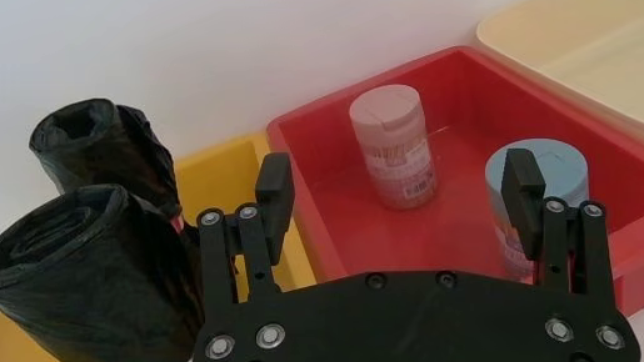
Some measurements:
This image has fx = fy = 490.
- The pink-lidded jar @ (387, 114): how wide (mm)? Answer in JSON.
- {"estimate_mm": 47}
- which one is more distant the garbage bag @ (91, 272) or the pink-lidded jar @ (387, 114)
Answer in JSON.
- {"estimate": "pink-lidded jar"}
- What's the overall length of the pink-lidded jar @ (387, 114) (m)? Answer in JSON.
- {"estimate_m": 0.094}
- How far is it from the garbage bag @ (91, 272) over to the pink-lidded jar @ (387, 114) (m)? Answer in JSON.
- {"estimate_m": 0.217}
